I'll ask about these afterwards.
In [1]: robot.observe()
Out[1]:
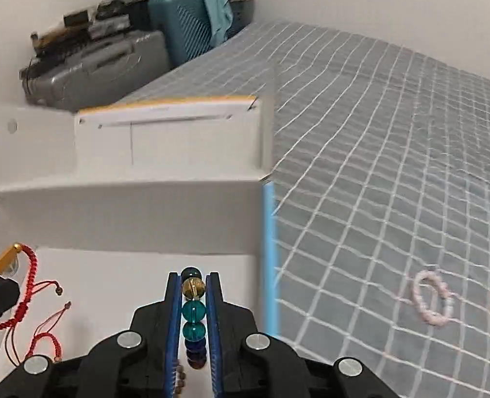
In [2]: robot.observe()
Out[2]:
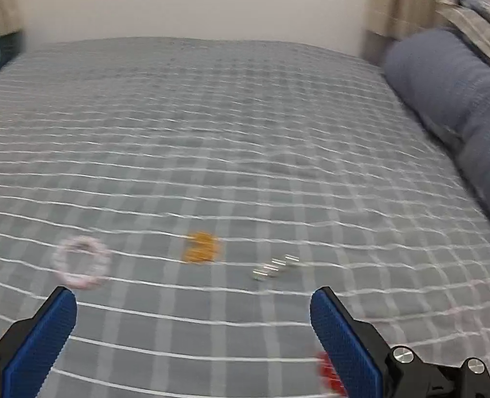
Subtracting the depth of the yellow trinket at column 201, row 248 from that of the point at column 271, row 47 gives sixty-four centimetres.
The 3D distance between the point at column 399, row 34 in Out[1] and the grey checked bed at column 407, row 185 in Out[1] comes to eighty-one centimetres.
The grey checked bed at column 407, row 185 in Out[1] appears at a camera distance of forty-six centimetres.
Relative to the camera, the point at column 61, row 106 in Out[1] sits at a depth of sixty-five centimetres.
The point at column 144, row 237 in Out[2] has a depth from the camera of thirty-four centimetres.
